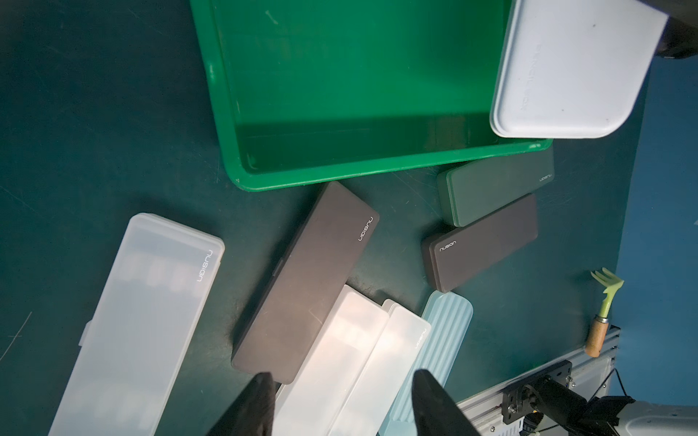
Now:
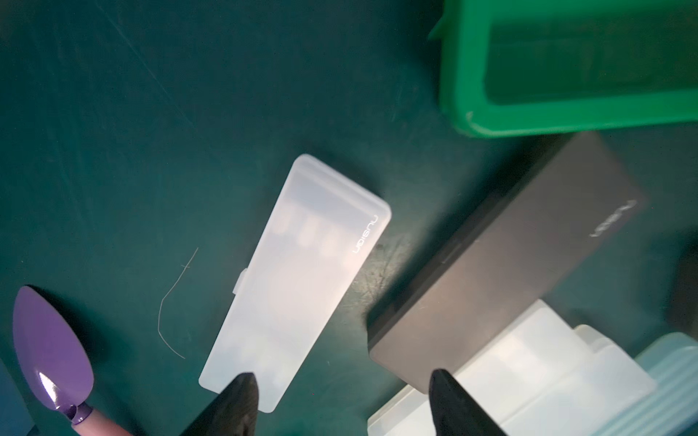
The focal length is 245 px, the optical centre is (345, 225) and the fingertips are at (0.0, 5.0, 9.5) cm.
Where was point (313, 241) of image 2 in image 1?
[162, 280]
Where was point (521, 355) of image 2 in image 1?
[348, 330]
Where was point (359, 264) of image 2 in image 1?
[207, 290]
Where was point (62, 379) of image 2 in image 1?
out of view
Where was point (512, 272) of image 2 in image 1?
[320, 272]
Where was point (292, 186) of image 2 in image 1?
[132, 239]
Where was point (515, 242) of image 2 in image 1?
[316, 252]
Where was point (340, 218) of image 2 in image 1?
[182, 257]
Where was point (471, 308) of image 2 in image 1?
[302, 304]
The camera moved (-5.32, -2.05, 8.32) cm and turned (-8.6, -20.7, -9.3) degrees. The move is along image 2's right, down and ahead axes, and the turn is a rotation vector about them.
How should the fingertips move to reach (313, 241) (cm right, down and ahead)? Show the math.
Same point in image 1: (162, 280)
Lens distortion: small
Without the rotation = (162, 280) rotated by (8.6, 20.7, 9.3) degrees = (273, 218)
Shift in x = 273 - 313 = -40 px
Pixels from centre = 273 - 345 = -72 px
Depth = (focal length · move right - pixels from centre · move ahead) / shift = (245 · (-5.32) - (-72) · 8.32) / (-40) = (-1303.4 - (-599.04)) / (-40) = -704.36 / (-40) = 17.6 cm
Right of the camera = (x - centre x) · depth / focal length = (313 - 345) · 17.6 / 245 = -2.3 cm
Down from the camera = (y - centre y) · depth / focal length = (241 - 225) · 17.6 / 245 = 1.1 cm
Offset = (right, down, depth) - fingertips = (-2.3, 1.1, 17.6) - (0.0, 5.0, 9.5) = (-2.3, -3.9, 8.1) cm
Would the fingertips close on that exact spot? no
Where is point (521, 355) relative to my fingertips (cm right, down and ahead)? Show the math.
Same point in image 1: (348, 330)
Lens distortion: small
Without the rotation = (348, 330) rotated by (8.6, 20.7, 9.3) degrees = (423, 300)
Shift in x = 423 - 521 = -98 px
Pixels from centre = 423 - 345 = 78 px
Depth = (focal length · move right - pixels from centre · move ahead) / shift = (245 · (-5.32) - 78 · 8.32) / (-98) = (-1303.4 - 648.96) / (-98) = -1952.36 / (-98) = 19.9 cm
Right of the camera ≈ 14.4 cm
Down from the camera ≈ 9.9 cm
Offset = (right, down, depth) - fingertips = (14.4, 9.9, 19.9) - (0.0, 5.0, 9.5) = (14.4, 4.9, 10.4) cm
Would the fingertips close on that exact spot? no
